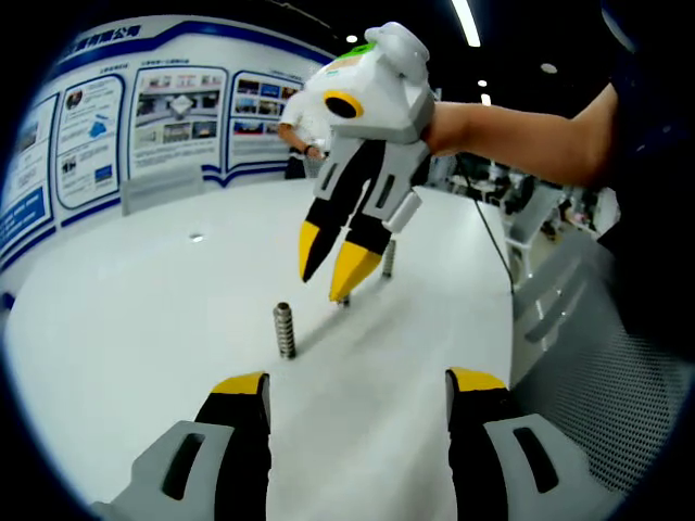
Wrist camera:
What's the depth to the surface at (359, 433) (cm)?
Around 13.6 cm.

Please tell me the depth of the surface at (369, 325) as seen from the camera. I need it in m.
Around 0.248 m.

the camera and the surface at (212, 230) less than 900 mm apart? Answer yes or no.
Yes.

